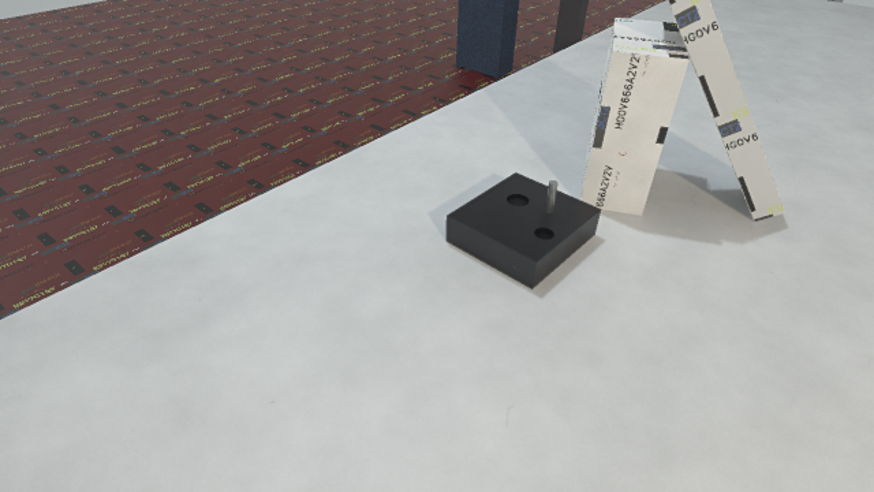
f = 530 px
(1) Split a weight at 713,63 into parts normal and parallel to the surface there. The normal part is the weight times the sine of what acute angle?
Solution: Around 0 degrees.
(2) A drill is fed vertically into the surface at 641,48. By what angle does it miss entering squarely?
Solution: Around 1 degree.
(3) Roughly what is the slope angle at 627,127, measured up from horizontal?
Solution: Around 90 degrees.
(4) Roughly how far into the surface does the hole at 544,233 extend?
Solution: Around 0.4 cm.
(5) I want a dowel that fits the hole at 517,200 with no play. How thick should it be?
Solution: Around 1.5 cm.
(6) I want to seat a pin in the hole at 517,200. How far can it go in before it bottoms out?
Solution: Around 0.3 cm.
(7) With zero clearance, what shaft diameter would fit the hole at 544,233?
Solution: Around 1.2 cm.
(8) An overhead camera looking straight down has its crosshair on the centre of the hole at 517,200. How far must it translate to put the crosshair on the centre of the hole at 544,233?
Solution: Around 3.7 cm.
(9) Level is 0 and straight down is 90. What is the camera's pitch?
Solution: Around 38 degrees.
